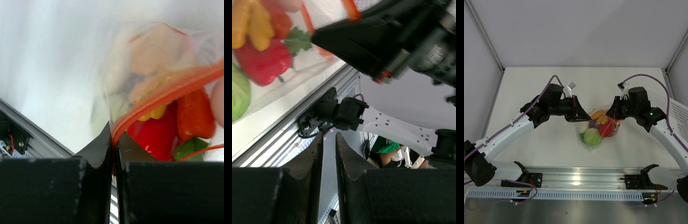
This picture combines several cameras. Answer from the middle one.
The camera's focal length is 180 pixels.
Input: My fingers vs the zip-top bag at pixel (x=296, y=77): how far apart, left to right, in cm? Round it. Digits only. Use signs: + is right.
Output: -8
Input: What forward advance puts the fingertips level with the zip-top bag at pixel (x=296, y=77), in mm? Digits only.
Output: 279
